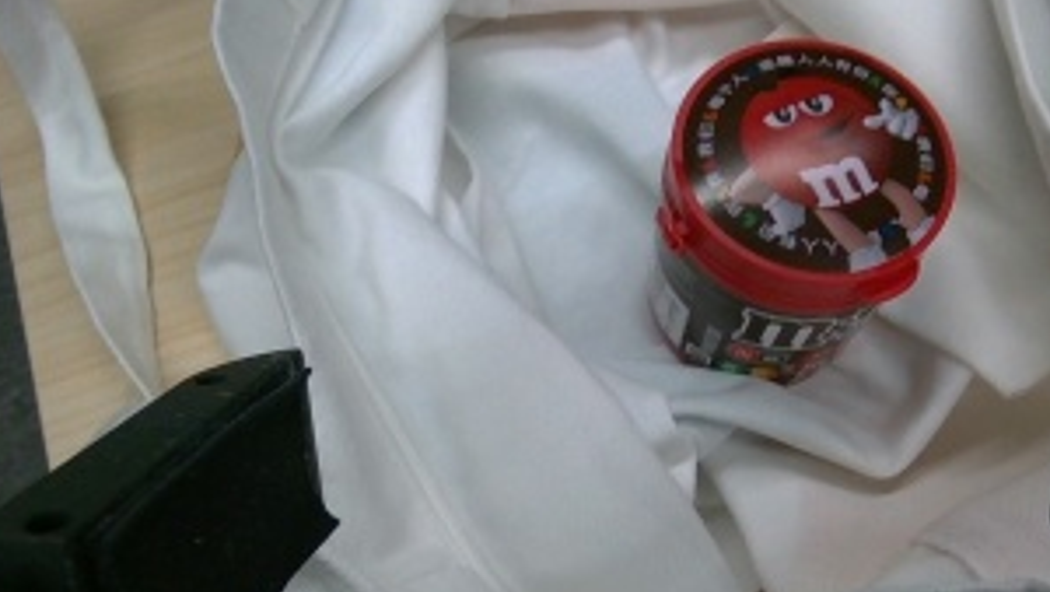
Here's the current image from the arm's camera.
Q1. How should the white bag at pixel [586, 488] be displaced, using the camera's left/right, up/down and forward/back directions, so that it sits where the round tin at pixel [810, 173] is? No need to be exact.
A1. 5 cm to the right / 7 cm up / 0 cm back.

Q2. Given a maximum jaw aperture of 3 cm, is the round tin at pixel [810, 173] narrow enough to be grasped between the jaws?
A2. No.

